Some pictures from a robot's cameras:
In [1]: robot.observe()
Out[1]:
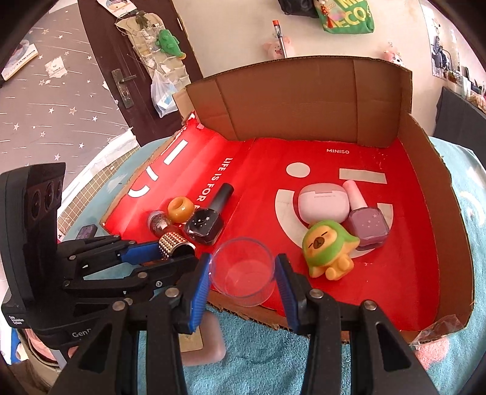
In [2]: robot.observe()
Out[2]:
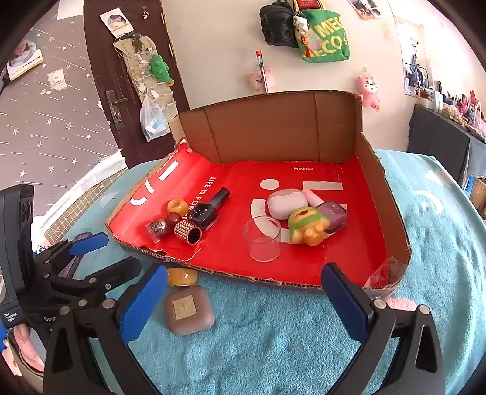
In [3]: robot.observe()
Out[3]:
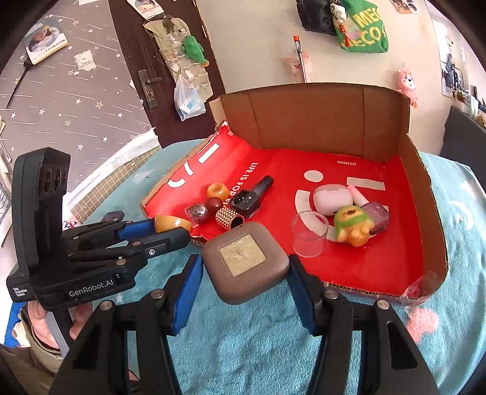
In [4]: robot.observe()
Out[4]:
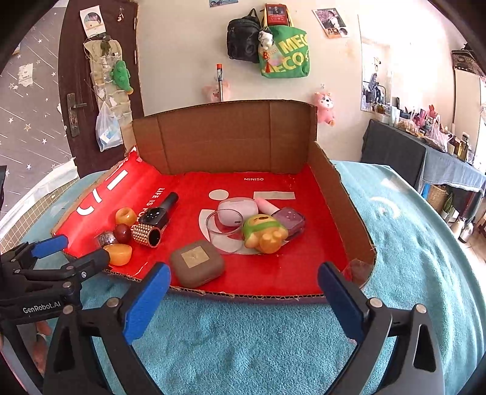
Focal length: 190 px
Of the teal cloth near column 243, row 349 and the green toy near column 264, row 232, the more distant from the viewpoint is the green toy.
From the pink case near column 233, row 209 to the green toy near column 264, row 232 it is 6 centimetres.
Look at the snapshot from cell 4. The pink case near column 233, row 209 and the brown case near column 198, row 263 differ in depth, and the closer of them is the brown case.
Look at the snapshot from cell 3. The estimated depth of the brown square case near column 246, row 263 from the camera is 11 centimetres.
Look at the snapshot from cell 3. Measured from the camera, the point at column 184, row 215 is 28 centimetres away.
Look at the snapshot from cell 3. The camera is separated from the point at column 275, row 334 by 14 centimetres.
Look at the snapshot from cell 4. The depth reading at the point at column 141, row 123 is 31 centimetres.
